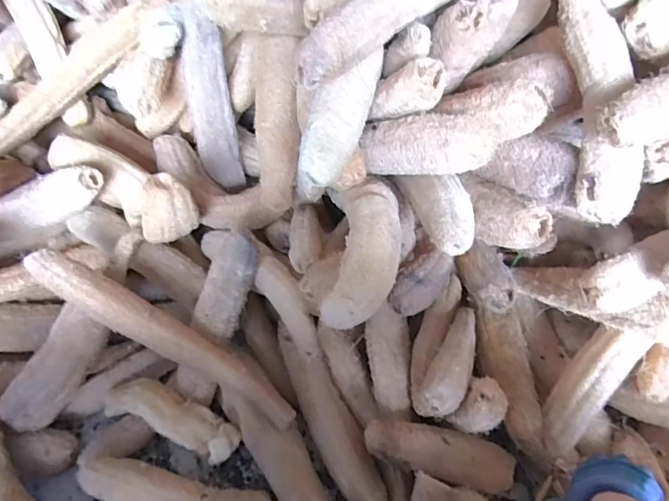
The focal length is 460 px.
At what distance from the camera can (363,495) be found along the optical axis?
65.7 centimetres

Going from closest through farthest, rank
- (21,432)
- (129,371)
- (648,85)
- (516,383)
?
(648,85), (516,383), (21,432), (129,371)

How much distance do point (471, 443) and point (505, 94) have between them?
481mm

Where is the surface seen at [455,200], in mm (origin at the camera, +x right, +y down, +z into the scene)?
(157, -65, 580)

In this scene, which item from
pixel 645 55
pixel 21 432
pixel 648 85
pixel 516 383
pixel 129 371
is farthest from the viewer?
pixel 129 371

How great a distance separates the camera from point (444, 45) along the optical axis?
23.48 inches

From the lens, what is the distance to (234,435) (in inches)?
28.98

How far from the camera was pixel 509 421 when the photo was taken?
64.8 cm

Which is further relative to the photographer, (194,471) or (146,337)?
(194,471)

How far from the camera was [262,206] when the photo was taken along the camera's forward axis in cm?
81.0

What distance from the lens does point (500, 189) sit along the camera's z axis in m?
0.68

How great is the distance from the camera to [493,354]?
71.4 centimetres

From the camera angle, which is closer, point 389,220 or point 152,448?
point 389,220

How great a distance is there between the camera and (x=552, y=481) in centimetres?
54.4

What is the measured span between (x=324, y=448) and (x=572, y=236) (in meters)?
0.56

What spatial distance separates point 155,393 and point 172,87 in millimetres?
556

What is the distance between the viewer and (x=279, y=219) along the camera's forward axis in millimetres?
871

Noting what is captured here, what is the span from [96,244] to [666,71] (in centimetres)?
88.6

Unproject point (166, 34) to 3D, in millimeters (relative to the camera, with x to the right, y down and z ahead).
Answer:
(-266, -344, 747)

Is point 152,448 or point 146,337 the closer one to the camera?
point 146,337

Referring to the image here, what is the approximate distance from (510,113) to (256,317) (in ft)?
1.93

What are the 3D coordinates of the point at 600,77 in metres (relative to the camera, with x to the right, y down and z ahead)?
(0.321, -0.209, 0.536)

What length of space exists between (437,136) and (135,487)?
26.09 inches
